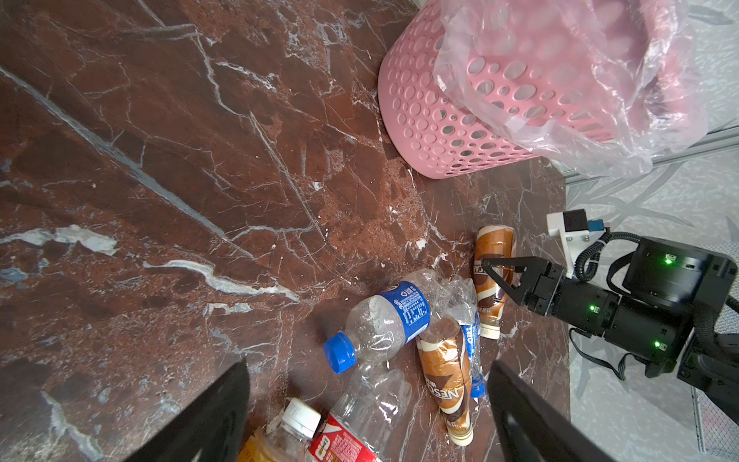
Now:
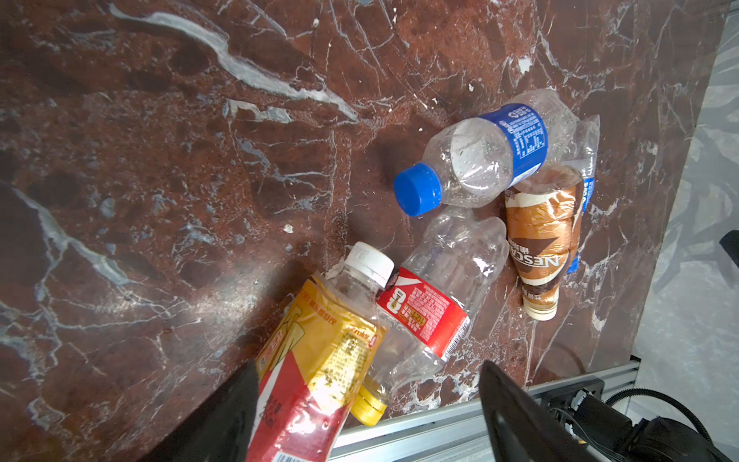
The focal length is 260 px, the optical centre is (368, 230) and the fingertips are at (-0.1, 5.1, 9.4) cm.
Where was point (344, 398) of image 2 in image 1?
out of view
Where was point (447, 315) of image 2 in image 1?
[359, 459]
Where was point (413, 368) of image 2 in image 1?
out of view
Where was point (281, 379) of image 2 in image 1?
out of view
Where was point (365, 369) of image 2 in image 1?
out of view
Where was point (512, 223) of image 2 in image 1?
[422, 362]
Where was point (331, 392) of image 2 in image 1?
out of view
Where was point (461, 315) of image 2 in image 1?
[371, 457]
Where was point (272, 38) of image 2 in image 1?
[243, 261]
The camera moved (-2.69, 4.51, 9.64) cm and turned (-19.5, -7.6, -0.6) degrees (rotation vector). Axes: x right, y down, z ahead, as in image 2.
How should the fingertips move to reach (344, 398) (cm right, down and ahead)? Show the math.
Match in image 1: out of view, so can't triangulate
Depth ≈ 13.8 cm
Right of the camera ≈ -1.3 cm
Down from the camera ≈ 8.4 cm
Offset = (right, down, depth) - fingertips = (-1.3, 8.4, 13.8) - (-0.1, 5.1, 9.4) = (-1.2, 3.3, 4.4) cm
Between the fingers? no
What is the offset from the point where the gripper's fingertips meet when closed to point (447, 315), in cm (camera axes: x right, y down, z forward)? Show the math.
Match in image 1: (359, 459)
Lens distortion: small
Without the rotation = (359, 459) rotated by (19.5, 7.6, 0.6) degrees = (391, 335)
Parallax in x = 391 - 447 = -56 px
Pixels from centre = 391 - 368 = 23 px
Depth = (focal length × move right - pixels from centre × move ahead) / parallax = (260 × (-2.69) - 23 × 9.64) / (-56) = (-699.4 - 221.72) / (-56) = -921.12 / (-56) = 16.4 cm
Right of the camera ≈ 5.0 cm
Down from the camera ≈ 5.0 cm
Offset = (right, down, depth) - fingertips = (5.0, 5.0, 16.4) - (-0.1, 5.1, 9.4) = (5.1, -0.1, 7.0) cm
Between the fingers? no
